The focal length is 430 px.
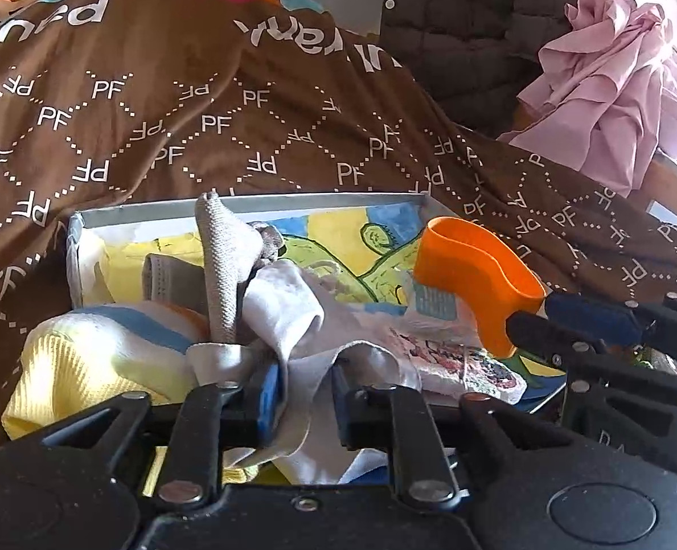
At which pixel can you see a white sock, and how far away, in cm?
[295, 329], 15.8 cm

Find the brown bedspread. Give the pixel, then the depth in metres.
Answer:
(187, 101), 0.402 metres

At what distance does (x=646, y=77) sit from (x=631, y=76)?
3.0 centimetres

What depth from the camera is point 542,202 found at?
49.6 centimetres

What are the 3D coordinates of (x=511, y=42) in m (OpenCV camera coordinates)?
(0.309, -0.402, 0.621)

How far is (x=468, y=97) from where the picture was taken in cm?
70.2

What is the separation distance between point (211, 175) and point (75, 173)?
12.8cm

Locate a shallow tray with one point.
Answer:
[244, 204]

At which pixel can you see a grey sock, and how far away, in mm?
[220,266], 158 mm

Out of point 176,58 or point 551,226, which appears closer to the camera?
point 176,58

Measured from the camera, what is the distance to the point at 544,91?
1.889 feet

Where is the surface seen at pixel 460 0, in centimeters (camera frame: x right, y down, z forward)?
(24.2, -51.8, 66.5)

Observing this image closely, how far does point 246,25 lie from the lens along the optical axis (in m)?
0.506

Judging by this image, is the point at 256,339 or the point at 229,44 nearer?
the point at 256,339

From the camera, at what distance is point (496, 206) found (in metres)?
0.500

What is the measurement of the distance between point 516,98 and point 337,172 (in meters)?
0.423

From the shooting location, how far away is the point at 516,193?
1.686 ft

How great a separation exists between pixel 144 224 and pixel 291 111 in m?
0.253

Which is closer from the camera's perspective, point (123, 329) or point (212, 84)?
point (123, 329)

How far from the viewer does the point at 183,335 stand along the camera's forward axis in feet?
0.547

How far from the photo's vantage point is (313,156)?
453 millimetres

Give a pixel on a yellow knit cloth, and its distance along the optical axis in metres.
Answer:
[73,369], 0.127 metres
